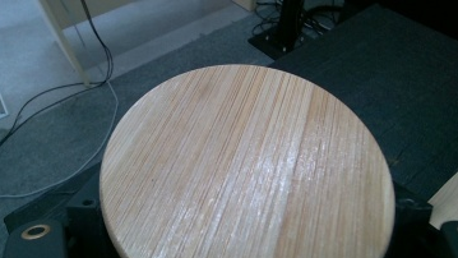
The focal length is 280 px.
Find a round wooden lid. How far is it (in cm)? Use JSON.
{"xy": [249, 185], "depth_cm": 7.2}
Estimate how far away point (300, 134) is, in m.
0.08
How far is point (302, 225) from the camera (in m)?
0.07
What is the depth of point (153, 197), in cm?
7.0
